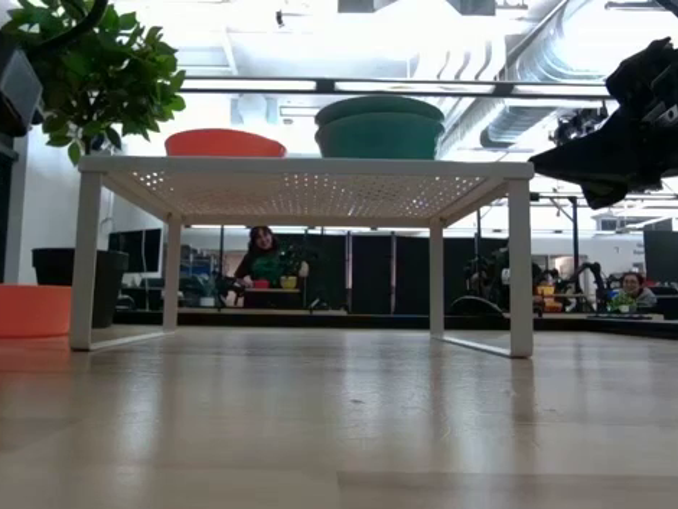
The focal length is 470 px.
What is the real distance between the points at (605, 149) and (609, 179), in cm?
3.1
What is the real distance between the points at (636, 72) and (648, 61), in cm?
1.1
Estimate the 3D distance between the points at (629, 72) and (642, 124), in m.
0.066
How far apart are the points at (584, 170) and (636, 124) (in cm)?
4.8
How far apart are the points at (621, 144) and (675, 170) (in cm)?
4.9
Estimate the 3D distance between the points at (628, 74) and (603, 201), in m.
0.116
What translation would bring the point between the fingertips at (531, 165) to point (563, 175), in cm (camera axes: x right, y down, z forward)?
2.5, 1.0, -0.5
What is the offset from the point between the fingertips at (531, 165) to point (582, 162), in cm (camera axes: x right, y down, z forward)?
3.2, 0.2, -2.2
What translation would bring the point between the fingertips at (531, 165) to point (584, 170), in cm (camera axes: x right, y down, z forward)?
3.4, 1.0, -2.3
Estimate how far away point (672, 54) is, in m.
0.371
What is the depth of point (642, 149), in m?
0.371
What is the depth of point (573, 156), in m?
0.402
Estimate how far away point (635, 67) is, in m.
0.393
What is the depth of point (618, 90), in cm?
43.0
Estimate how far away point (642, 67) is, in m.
0.392
